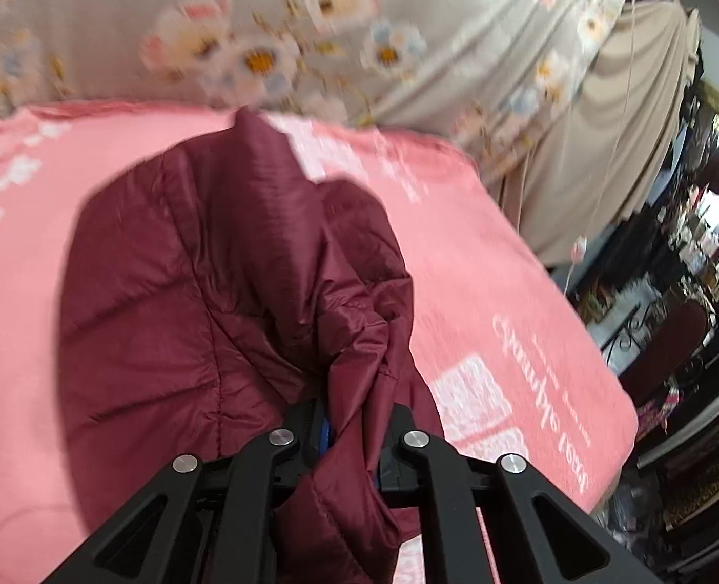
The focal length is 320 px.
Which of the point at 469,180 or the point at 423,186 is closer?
the point at 423,186

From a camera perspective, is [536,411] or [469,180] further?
[469,180]

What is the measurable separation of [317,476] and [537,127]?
3.285 feet

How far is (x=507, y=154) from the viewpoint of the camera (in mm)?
828

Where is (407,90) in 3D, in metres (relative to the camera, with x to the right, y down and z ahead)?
(0.128, -0.526, 0.697)

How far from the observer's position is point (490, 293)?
1.712 ft

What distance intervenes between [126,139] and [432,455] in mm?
674

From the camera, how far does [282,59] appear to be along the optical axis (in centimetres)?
54.3

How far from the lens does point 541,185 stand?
0.853 m

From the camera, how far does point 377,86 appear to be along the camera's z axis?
67.9 cm

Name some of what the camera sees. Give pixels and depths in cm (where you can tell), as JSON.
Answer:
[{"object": "plain beige drape", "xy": [621, 131]}, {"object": "grey curtain", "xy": [427, 8]}, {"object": "pink blanket", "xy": [503, 280], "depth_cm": 57.6}]

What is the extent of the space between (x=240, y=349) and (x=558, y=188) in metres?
1.053

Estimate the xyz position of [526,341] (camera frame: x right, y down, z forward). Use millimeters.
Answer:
(279, 82, 469)

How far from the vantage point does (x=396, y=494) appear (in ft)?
0.207

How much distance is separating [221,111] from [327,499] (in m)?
0.793

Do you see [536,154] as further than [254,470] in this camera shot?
Yes

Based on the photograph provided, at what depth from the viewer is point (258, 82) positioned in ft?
1.894

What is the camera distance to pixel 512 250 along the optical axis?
0.695 meters
